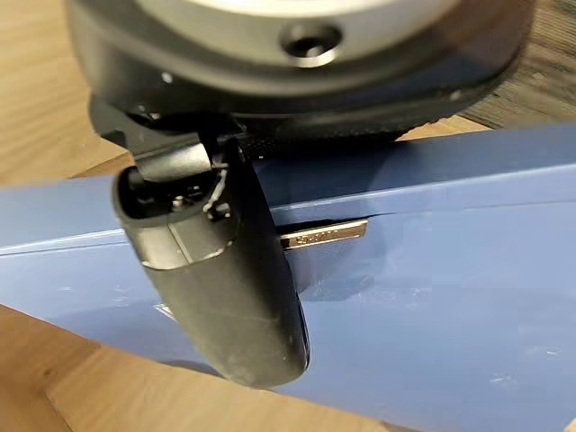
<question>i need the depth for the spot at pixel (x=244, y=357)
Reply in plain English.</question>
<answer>Relative to the camera, the spot at pixel (x=244, y=357) sits at a depth of 0.075 m.</answer>
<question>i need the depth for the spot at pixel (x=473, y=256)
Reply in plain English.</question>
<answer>Relative to the camera, the spot at pixel (x=473, y=256) sits at a depth of 0.104 m.</answer>
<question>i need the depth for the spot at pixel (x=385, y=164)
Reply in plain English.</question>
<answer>Relative to the camera, the spot at pixel (x=385, y=164) sits at a depth of 0.095 m.</answer>
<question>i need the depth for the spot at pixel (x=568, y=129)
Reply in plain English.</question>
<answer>Relative to the camera, the spot at pixel (x=568, y=129) sits at a depth of 0.094 m.</answer>
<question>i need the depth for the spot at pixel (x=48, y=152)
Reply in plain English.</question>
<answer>Relative to the camera, the spot at pixel (x=48, y=152) sits at a depth of 0.313 m.</answer>
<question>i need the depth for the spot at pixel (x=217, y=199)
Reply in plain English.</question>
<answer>Relative to the camera, the spot at pixel (x=217, y=199) sits at a depth of 0.057 m.</answer>
